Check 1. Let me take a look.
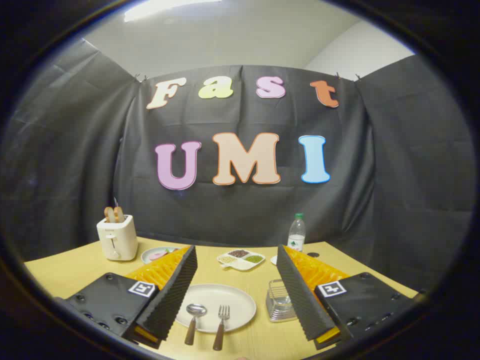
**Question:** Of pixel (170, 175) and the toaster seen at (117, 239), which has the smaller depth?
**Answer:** toaster seen at (117, 239)

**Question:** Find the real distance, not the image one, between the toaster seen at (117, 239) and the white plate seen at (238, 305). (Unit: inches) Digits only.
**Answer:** 19.1

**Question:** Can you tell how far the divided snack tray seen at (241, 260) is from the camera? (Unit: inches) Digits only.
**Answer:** 23.4

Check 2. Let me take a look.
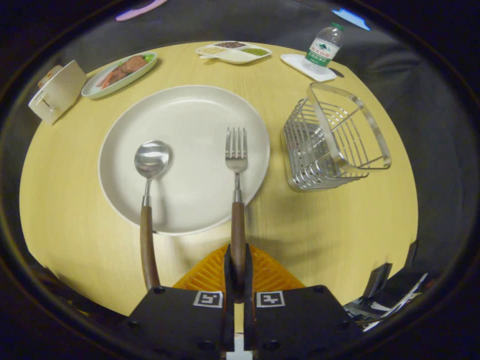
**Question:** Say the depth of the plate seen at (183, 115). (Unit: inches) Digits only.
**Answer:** 8.5

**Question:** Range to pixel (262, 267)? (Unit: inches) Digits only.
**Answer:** 3.9

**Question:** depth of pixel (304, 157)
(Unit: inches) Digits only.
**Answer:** 6.5

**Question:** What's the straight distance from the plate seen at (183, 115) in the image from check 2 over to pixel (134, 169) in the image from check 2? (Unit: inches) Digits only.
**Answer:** 4.4

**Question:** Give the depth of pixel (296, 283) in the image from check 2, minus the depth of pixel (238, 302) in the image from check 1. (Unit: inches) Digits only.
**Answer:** -9.0

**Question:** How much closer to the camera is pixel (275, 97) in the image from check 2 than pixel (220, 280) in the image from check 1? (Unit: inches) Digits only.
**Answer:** 7.0

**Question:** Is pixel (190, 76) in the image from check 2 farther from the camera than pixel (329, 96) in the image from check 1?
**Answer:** no

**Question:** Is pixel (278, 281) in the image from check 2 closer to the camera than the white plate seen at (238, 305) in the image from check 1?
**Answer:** yes

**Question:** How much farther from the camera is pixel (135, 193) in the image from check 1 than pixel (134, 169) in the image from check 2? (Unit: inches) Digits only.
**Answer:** 26.6

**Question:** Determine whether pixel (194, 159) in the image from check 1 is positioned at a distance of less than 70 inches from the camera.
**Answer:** yes

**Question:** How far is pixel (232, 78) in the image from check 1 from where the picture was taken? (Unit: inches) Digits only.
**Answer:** 33.9

